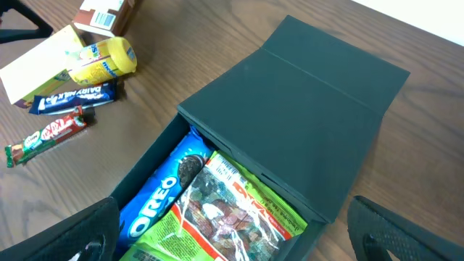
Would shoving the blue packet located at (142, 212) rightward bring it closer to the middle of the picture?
yes
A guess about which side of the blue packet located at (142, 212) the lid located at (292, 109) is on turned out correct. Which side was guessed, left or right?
right
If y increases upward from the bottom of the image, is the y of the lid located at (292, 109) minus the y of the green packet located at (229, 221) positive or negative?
positive
